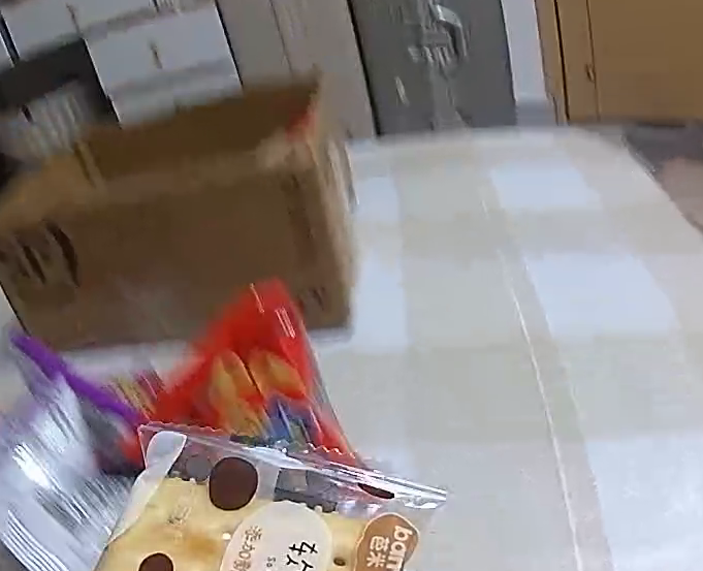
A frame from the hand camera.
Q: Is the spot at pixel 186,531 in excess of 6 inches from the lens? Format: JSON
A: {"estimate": false}
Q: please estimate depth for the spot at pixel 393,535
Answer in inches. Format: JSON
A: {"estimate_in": 4.4}
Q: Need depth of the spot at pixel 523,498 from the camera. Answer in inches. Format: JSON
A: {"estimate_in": 9.9}
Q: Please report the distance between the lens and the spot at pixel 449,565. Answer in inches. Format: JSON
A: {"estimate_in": 8.9}
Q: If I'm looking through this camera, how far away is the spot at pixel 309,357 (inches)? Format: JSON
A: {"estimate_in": 10.1}
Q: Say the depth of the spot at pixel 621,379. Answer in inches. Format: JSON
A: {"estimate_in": 12.1}
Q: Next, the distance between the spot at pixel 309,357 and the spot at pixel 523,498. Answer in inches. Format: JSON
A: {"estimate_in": 4.2}
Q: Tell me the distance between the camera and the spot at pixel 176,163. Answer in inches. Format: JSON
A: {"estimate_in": 19.0}
